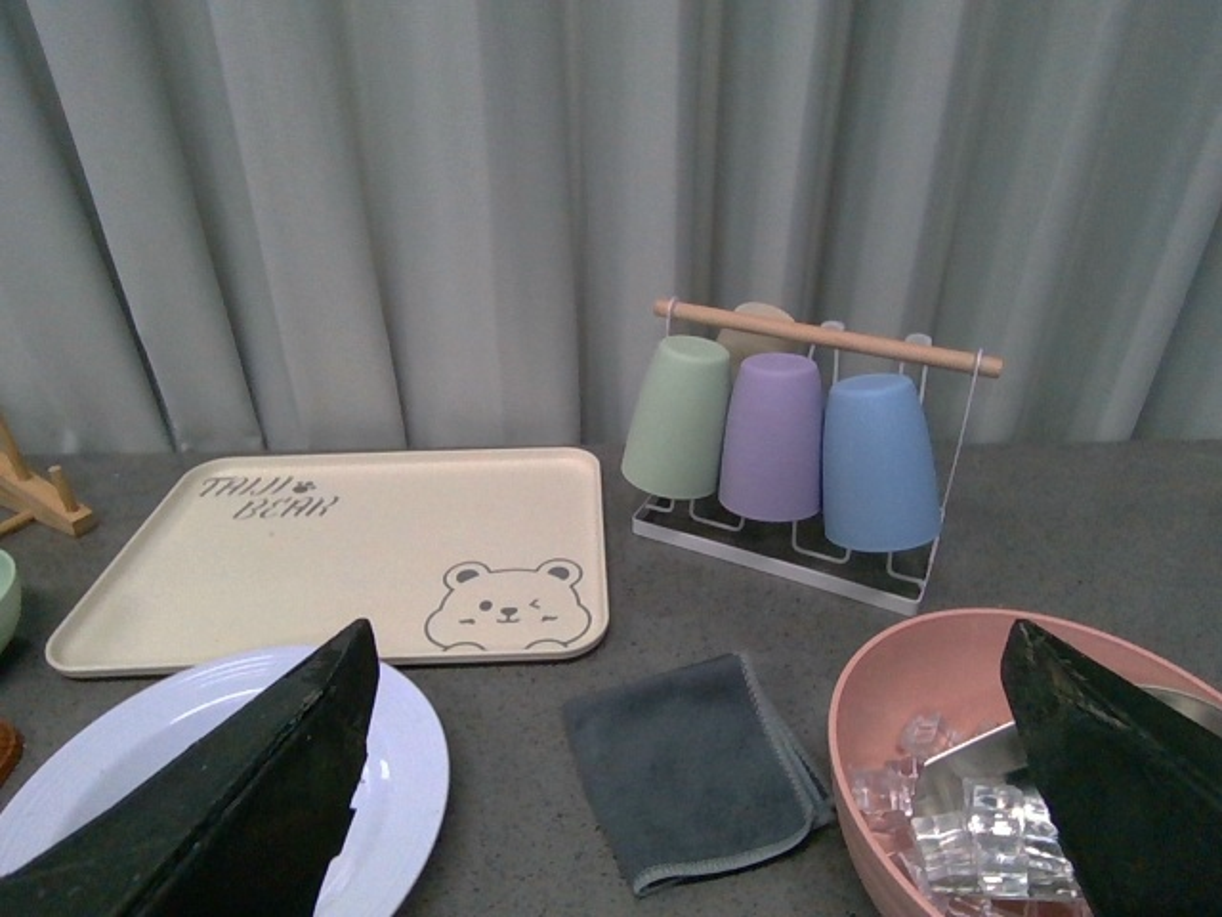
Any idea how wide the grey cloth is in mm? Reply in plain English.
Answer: It measures about 123 millimetres.
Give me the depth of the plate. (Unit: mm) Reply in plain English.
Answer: Looks like 393 millimetres.
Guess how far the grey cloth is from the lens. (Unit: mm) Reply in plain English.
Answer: About 425 millimetres from the camera.
